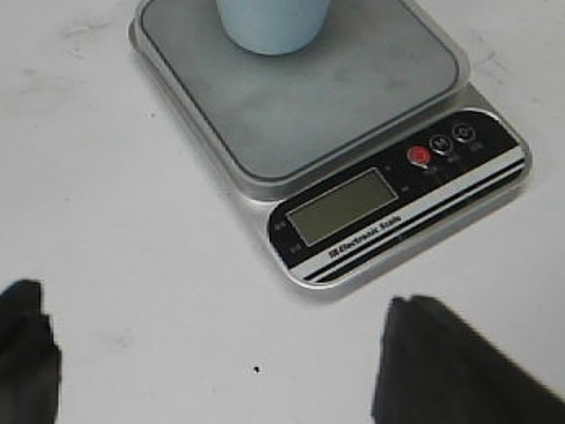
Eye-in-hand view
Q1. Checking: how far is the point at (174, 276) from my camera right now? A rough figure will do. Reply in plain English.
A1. Along the camera's viewing axis, the point at (174, 276) is 40 cm out.

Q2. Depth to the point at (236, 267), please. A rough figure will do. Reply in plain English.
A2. The point at (236, 267) has a depth from the camera of 40 cm.

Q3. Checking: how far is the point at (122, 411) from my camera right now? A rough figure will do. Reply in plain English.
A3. From the look of it, the point at (122, 411) is 37 cm from the camera.

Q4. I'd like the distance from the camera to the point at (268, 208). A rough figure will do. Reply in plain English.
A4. The estimated depth of the point at (268, 208) from the camera is 40 cm.

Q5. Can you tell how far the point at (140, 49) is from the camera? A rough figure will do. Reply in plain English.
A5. The point at (140, 49) lies at roughly 44 cm from the camera.

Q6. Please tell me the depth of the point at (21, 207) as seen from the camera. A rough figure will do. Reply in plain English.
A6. In this image, the depth of the point at (21, 207) is roughly 42 cm.

